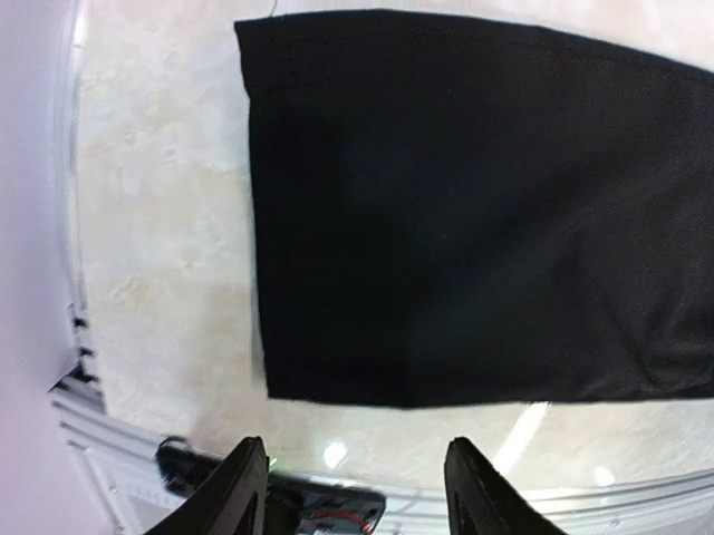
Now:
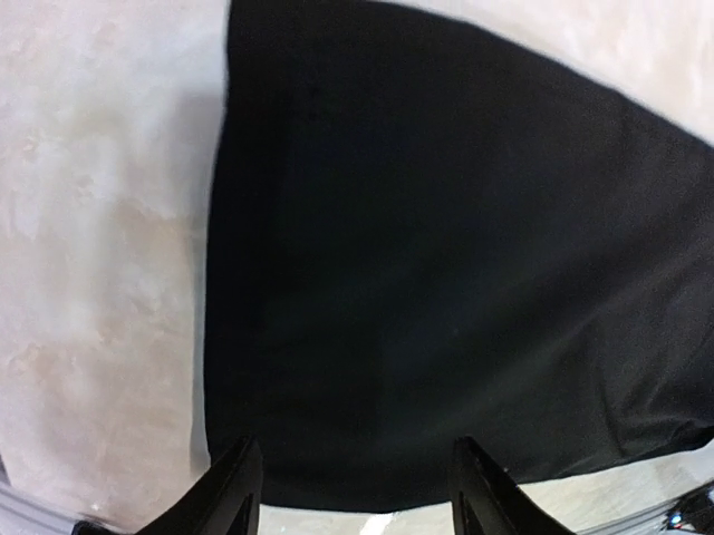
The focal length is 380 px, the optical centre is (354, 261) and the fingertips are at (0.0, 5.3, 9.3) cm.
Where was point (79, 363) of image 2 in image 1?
[168, 287]
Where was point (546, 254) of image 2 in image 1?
[517, 168]
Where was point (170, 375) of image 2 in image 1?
[233, 287]
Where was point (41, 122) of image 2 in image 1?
[136, 119]
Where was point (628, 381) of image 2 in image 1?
[641, 300]
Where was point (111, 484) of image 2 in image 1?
[189, 397]
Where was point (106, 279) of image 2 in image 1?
[186, 218]
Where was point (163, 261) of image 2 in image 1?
[225, 200]
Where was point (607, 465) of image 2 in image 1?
[636, 391]
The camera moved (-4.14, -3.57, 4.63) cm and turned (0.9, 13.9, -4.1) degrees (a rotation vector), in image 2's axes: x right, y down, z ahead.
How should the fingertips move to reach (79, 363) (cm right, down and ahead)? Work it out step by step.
Same point in image 1: (168, 287)
Lens distortion: too large to triangulate
Depth by eye: about 13.1 cm
Right of the camera: about -11.9 cm
Down from the camera: about 4.4 cm
Offset = (right, down, depth) - fingertips = (-11.9, 4.4, 13.1) - (0.0, 5.3, 9.3) = (-11.9, -0.9, 3.8) cm
Between the fingers? no
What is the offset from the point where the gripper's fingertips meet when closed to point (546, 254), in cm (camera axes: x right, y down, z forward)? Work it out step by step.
Same point in image 1: (517, 168)
Lens distortion: noticeable, but triangulation still works here
With the camera's turn undone = (517, 168) rotated by (-0.9, -13.9, 4.1) degrees = (421, 188)
Parallax in x = 421 - 546 = -125 px
Pixels from centre = 421 - 354 = 67 px
Depth = (focal length * move right - pixels from centre * move ahead) / parallax = (380 * (-4.14) - 67 * 4.63) / (-125) = (-1573.2 - 310.21) / (-125) = -1883.41 / (-125) = 15.1 cm
Right of the camera: about 8.4 cm
Down from the camera: about -0.3 cm
Offset = (right, down, depth) - fingertips = (8.4, -0.3, 15.1) - (0.0, 5.3, 9.3) = (8.4, -5.6, 5.8) cm
Between the fingers? no
